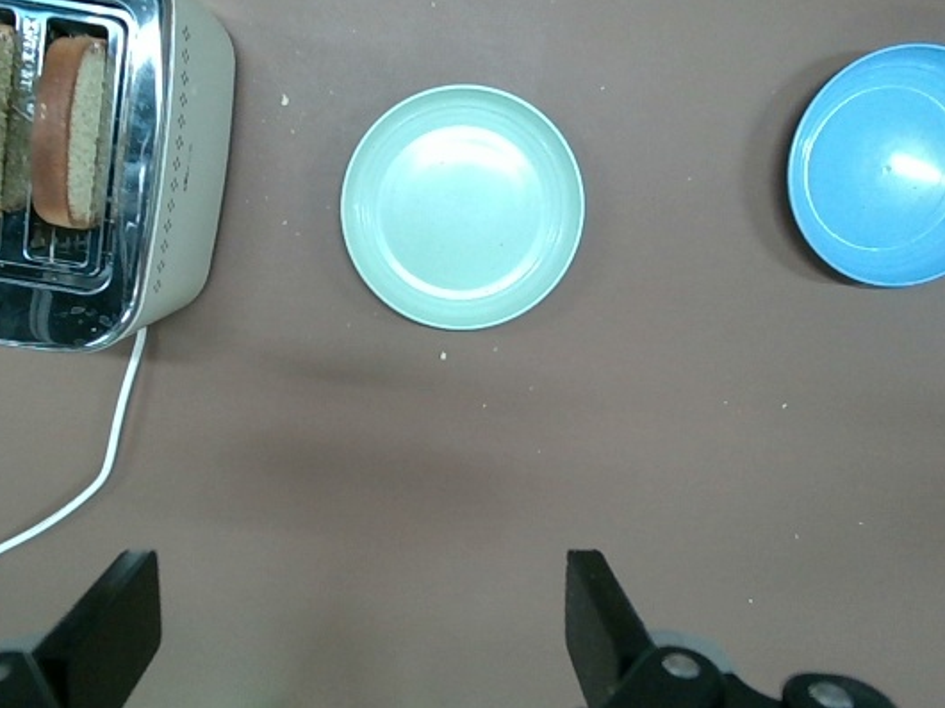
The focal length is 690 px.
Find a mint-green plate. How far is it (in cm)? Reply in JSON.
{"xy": [462, 205], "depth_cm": 58.2}
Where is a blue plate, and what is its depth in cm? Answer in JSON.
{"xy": [888, 163], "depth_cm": 58.1}
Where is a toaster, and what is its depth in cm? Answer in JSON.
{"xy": [189, 154], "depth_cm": 45.9}
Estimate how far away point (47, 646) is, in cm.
11.6
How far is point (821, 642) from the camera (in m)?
0.66
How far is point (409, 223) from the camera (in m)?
0.58
